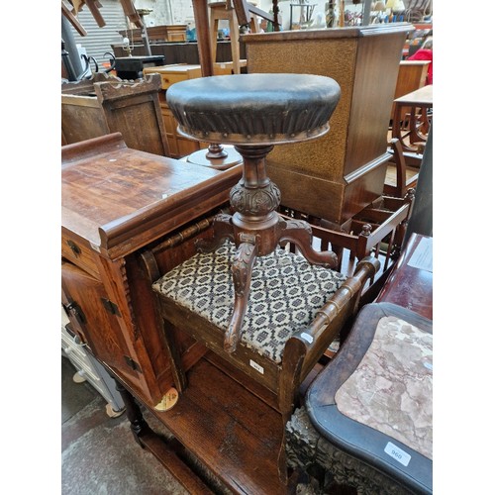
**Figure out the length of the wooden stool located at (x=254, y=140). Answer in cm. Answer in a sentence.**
The true length of the wooden stool located at (x=254, y=140), not its pixel size, is 47.2 centimeters.

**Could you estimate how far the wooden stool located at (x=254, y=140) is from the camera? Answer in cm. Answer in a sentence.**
The distance between the lens and the wooden stool located at (x=254, y=140) is 71.5 centimeters.

